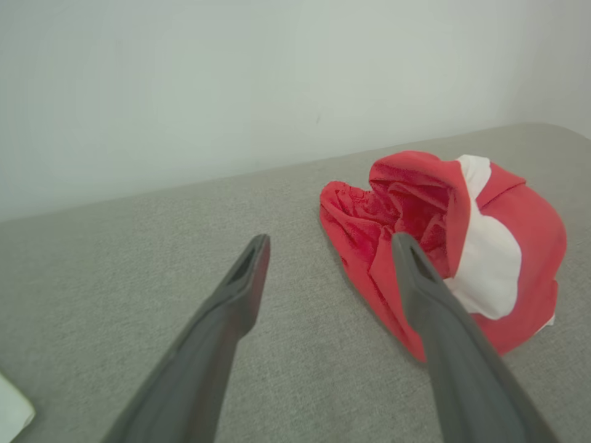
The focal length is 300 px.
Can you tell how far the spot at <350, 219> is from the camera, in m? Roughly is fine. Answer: 0.26 meters
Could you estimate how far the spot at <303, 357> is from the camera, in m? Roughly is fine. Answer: 0.20 meters
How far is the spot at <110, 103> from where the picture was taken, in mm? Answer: 449 millimeters
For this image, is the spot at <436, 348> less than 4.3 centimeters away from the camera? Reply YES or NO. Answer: NO
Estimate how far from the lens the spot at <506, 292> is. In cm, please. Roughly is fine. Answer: 15 centimeters
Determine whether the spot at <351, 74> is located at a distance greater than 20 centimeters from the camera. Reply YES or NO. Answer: YES
